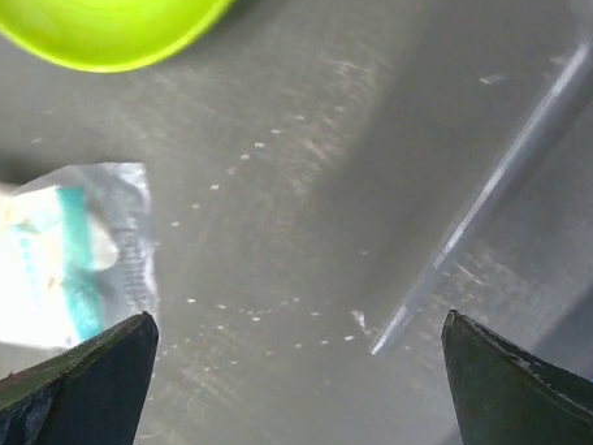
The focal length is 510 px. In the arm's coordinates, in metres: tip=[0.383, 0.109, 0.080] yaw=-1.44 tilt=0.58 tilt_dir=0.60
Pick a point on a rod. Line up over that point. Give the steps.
Rod: at (507, 176)
Where the gripper would land: (346, 251)
Gap right in the image: about 0.057 m
Gap up in the image: about 0.036 m
Image right, in the arm's axes = (cos(yaw), sin(yaw)) = (cos(-1.44), sin(-1.44)) = (0.130, -0.991)
Image up, in the arm's axes = (-sin(yaw), cos(yaw)) = (0.991, 0.130)
Move = gap right * image right + gap up * image up = 0.057 * (0.130, -0.991) + 0.036 * (0.991, 0.130) = (0.043, -0.052) m
New position = tip + move = (0.383, 0.109) + (0.043, -0.052) = (0.426, 0.057) m
Length of the move = sqrt(0.043^2 + (-0.052)^2) = 0.067 m
Lined up before the move (within 0.02 m)? 0.067 >= 0.02, so no
